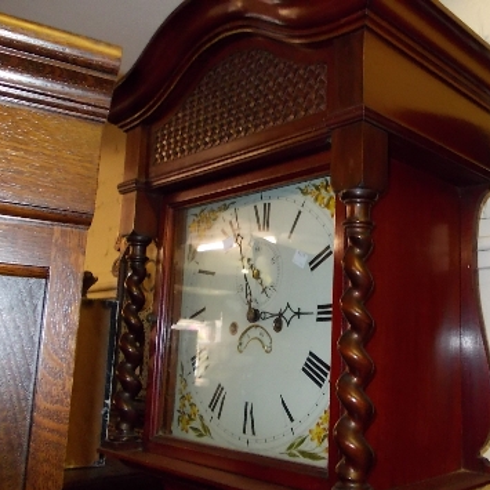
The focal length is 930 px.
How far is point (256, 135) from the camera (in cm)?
115.2
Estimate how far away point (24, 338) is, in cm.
84.5
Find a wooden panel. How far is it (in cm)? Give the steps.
Pixel: (417, 330)
Edges: (412, 482), (417, 170)
Span in the image = sqrt((417 - 412)^2 + (482 - 170)^2) = 312 px
True span: about 37.7 cm
Depth = focal length * true span / span in the image = 930 * 37.7 / 312 = 112.4 cm
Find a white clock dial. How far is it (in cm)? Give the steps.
Pixel: (257, 322)
Edges: (251, 452), (262, 192)
Span in the image = sqrt((262 - 251)^2 + (452 - 192)^2) = 260 px
True span: about 33.7 cm
Depth = focal length * true span / span in the image = 930 * 33.7 / 260 = 120.5 cm
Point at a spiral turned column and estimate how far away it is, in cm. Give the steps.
Pixel: (131, 341)
Edges: (123, 441), (140, 236)
Span in the image = sqrt((140 - 123)^2 + (441 - 236)^2) = 206 px
True span: about 28.5 cm
Depth = focal length * true span / span in the image = 930 * 28.5 / 206 = 128.7 cm
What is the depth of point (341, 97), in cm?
105.2
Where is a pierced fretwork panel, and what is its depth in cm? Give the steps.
Pixel: (242, 102)
Edges: (153, 140), (326, 66)
Span in the image = sqrt((326 - 153)^2 + (140 - 66)^2) = 188 px
True span: about 23.9 cm
Depth = focal length * true span / span in the image = 930 * 23.9 / 188 = 118.2 cm
